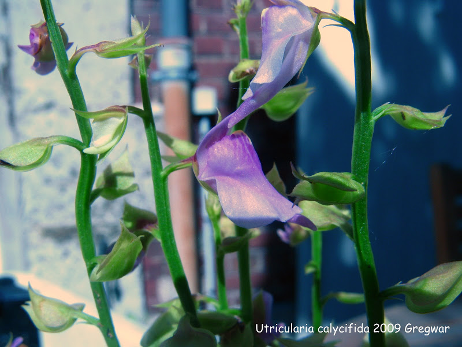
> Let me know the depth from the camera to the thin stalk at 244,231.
Around 10.9 cm.
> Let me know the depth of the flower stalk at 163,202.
Around 9.7 cm.
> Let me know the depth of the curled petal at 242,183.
Around 8.6 cm.
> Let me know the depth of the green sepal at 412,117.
Around 9.3 cm.
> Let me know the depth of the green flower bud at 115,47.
Around 9.5 cm.
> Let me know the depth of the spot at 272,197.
Around 8.5 cm.
